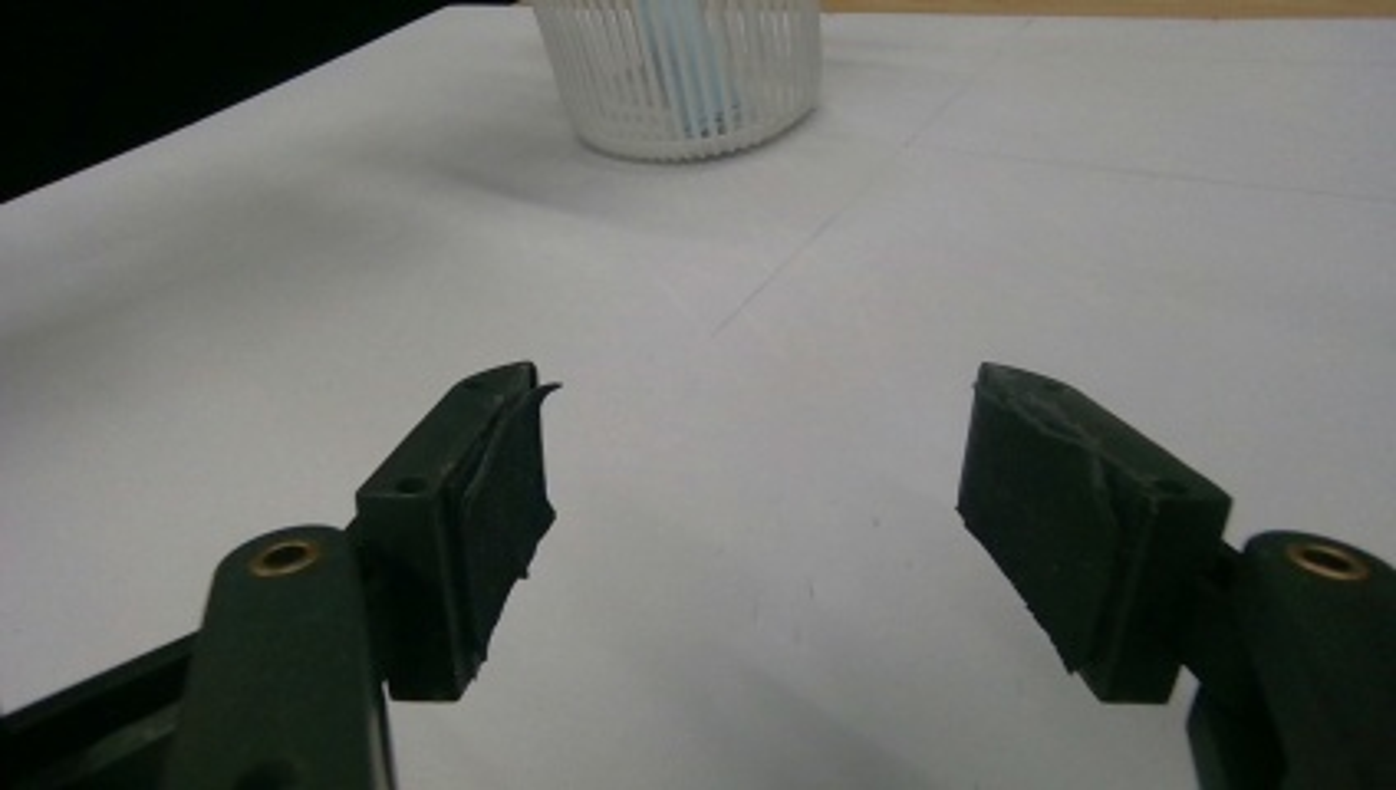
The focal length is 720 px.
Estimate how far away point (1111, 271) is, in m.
0.21
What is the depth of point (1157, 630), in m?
0.07
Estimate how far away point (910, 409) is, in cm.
18.6
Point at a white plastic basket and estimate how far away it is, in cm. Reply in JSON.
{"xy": [686, 74], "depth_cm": 28.1}
